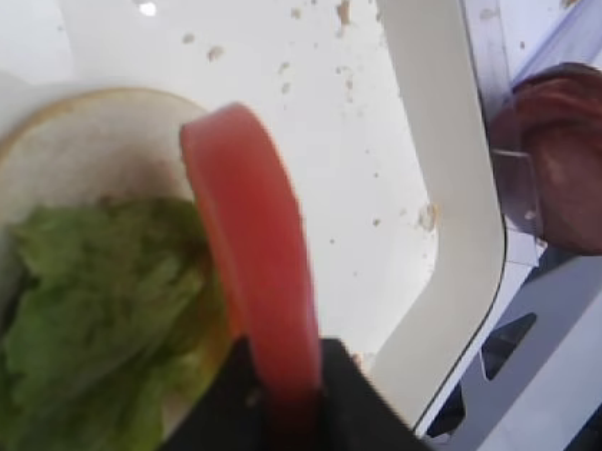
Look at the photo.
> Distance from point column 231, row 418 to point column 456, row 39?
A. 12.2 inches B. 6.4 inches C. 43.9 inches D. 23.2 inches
B
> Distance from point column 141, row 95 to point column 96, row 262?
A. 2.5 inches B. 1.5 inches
B
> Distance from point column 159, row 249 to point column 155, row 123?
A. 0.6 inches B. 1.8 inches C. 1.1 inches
C
